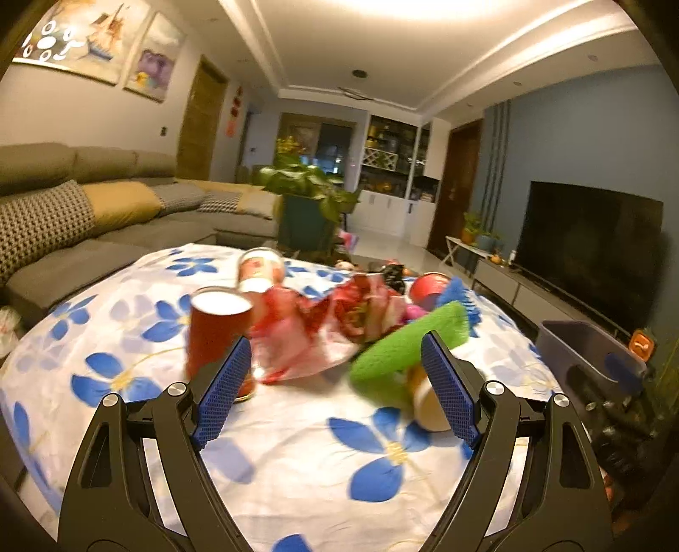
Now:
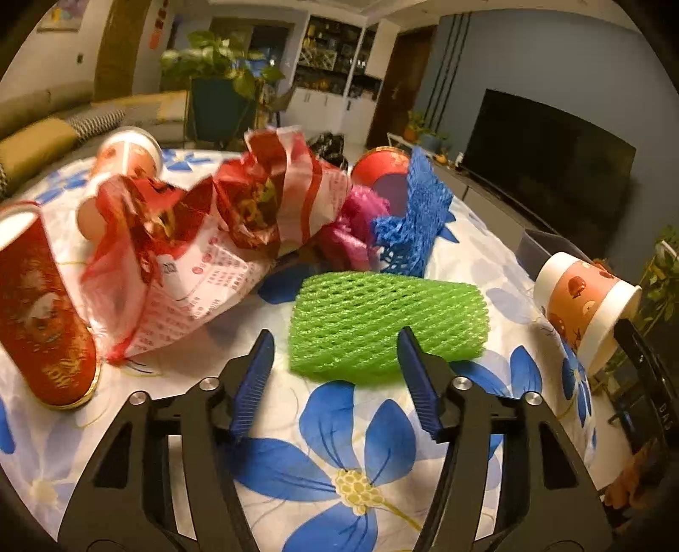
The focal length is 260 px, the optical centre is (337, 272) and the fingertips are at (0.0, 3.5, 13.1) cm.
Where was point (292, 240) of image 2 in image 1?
[372, 335]
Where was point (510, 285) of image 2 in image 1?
[511, 363]
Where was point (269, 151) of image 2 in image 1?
[363, 285]
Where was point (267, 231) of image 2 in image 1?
[360, 328]
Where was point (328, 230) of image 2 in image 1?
[391, 329]
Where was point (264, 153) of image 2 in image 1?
[360, 285]
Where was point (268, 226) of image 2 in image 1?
[361, 326]
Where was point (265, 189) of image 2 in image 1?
[361, 306]
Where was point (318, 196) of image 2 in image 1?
[388, 311]
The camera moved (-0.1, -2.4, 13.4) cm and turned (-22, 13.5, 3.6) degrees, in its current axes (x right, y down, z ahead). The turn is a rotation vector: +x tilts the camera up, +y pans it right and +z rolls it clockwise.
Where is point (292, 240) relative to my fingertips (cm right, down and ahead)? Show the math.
In image 1: (372, 335)
Lens distortion: too large to triangulate
Estimated depth ≈ 15.4 cm
Right of the camera = (x − centre x) × depth ÷ focal length = (292 − 337) × 15.4 ÷ 260 = -2.7 cm
Down from the camera = (y − centre y) × depth ÷ focal length = (240 − 272) × 15.4 ÷ 260 = -1.9 cm
From the fingertips = (right, down, depth) − fingertips = (-2.7, -1.9, 15.4) − (0.0, 3.5, 13.1) = (-2.7, -5.4, 2.3) cm
Between the fingers? no
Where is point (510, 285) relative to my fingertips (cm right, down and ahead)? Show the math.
In image 1: (511, 363)
Lens distortion: too large to triangulate
Estimated depth ≈ 20.4 cm
Right of the camera ≈ 16.3 cm
Down from the camera ≈ 1.3 cm
From the fingertips = (right, down, depth) − fingertips = (16.3, 1.3, 20.4) − (0.0, 3.5, 13.1) = (16.3, -2.2, 7.3) cm
Between the fingers? no
